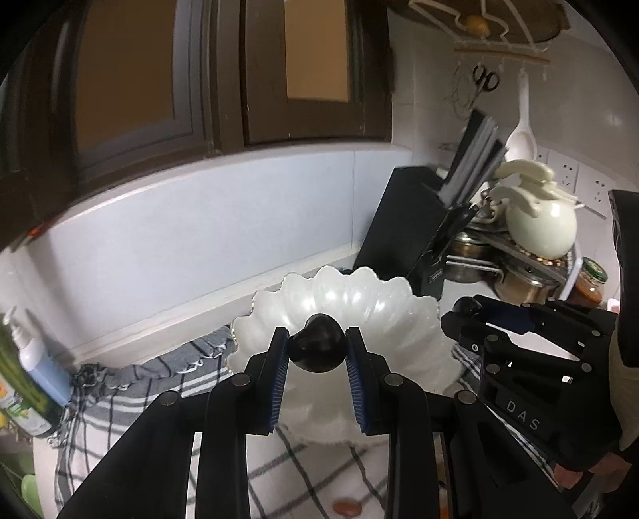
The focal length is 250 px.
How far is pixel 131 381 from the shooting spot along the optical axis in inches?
10.35

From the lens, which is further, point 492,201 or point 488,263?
point 488,263

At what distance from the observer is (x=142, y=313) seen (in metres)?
0.30

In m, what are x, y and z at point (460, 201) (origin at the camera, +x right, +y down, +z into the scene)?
(0.199, -0.097, 0.289)

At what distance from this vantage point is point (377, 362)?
0.09 m

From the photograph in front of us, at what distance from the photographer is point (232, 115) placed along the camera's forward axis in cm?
31.5

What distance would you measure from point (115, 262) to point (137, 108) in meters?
0.28

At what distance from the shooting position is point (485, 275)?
1.533 ft

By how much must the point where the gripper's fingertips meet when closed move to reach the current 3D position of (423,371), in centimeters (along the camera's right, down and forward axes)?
(13.6, 9.4, 14.4)

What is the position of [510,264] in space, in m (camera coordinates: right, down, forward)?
(0.374, -0.013, 0.365)

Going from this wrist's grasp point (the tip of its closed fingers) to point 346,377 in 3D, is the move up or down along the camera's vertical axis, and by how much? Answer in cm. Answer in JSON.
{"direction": "down", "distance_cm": 10.4}

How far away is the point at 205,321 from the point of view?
0.36 m

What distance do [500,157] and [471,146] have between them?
77 mm

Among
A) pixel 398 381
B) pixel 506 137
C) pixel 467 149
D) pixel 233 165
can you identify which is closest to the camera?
pixel 398 381

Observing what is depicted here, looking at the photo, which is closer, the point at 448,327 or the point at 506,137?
the point at 448,327

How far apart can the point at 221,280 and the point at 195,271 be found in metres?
0.05

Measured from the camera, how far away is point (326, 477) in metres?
0.19

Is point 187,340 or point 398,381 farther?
point 187,340

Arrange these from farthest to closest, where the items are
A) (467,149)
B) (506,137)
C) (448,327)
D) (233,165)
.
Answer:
(506,137)
(233,165)
(467,149)
(448,327)

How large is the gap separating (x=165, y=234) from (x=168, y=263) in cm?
4.4

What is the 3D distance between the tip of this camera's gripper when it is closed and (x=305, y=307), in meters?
0.25

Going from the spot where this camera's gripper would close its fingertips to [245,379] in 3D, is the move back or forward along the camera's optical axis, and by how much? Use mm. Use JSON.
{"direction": "back", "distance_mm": 56}

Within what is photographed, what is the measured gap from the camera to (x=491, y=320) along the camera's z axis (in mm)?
140

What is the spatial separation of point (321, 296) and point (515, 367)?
0.32 meters

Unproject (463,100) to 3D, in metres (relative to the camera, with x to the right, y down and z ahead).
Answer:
(0.325, -0.378, 0.372)

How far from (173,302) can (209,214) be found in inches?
5.81

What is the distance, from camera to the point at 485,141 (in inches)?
8.02
